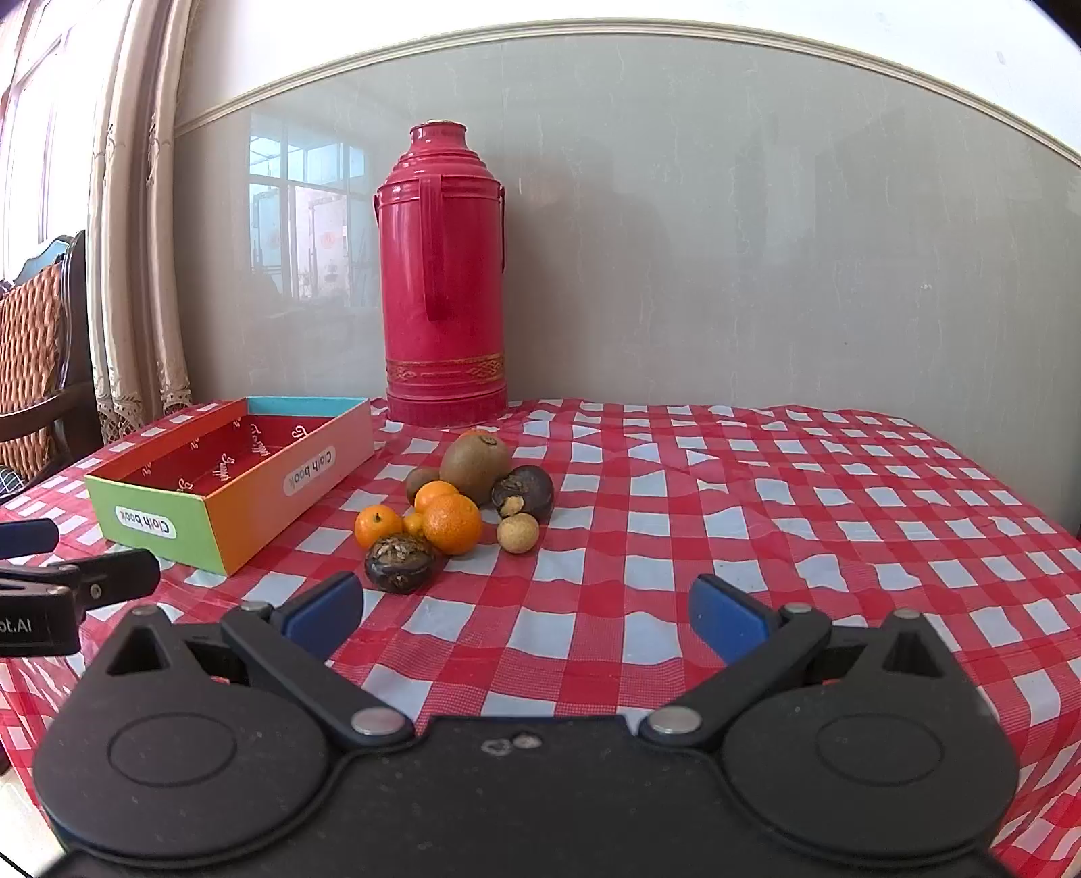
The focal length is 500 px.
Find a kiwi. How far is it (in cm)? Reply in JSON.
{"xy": [478, 458], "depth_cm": 35.2}
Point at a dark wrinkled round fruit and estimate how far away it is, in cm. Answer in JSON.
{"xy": [399, 562], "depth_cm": 26.8}
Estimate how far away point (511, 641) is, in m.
0.232
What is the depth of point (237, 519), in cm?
28.2
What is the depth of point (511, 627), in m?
0.243
